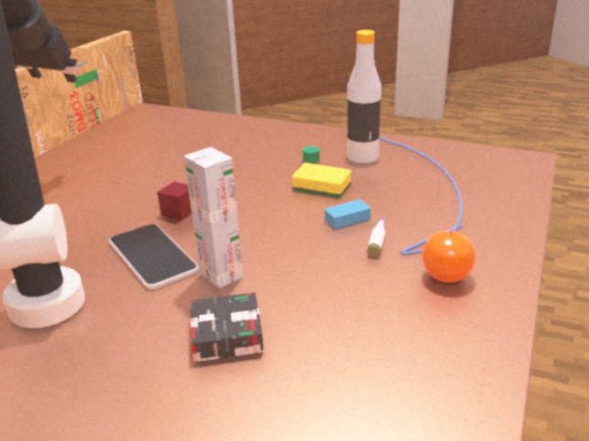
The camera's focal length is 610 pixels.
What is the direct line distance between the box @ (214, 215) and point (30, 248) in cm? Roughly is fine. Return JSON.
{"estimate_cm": 21}
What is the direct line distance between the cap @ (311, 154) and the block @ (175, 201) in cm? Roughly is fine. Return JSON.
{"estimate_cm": 29}
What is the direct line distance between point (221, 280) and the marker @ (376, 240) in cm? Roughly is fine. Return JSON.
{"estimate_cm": 22}
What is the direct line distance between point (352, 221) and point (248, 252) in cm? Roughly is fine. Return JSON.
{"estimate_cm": 17}
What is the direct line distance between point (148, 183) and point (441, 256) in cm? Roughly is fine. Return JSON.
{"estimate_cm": 56}
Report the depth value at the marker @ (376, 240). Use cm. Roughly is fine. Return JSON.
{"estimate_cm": 85}
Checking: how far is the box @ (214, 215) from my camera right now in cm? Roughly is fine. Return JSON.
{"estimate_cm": 75}
